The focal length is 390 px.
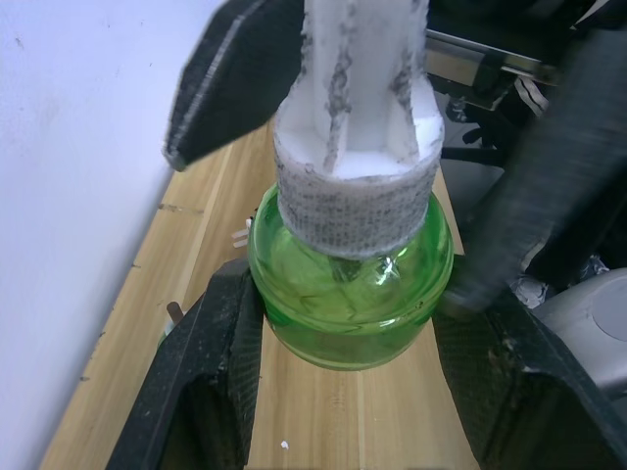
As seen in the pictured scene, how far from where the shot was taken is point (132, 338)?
304 mm

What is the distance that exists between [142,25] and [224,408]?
17.01 inches

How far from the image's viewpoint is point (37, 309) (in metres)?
0.269

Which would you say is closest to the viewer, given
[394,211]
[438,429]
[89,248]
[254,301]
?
[394,211]

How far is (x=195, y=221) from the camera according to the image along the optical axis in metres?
0.388

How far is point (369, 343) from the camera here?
0.072m

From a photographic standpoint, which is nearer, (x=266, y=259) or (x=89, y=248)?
(x=266, y=259)

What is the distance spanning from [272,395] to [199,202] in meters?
0.220

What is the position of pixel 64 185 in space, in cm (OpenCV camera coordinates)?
(-18.6, -3.6, 29.0)

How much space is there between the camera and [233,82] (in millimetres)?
71

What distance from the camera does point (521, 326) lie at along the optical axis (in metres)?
0.064

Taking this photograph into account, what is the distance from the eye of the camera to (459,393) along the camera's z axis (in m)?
0.075

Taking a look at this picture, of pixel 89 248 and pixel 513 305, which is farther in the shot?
pixel 89 248

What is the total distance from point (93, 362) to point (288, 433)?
15.9 centimetres

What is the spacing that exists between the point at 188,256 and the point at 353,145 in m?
0.329

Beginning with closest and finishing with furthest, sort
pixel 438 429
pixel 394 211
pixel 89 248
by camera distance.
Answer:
pixel 394 211 < pixel 438 429 < pixel 89 248

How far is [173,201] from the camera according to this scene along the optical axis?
0.413 metres

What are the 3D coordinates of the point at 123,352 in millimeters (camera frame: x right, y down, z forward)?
(-144, 91, 296)

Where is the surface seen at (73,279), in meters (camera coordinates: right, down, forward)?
(-0.187, 0.036, 0.304)

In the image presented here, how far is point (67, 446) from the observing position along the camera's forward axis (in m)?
0.253

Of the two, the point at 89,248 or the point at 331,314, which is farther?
the point at 89,248

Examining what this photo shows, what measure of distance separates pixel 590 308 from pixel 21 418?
0.442 m
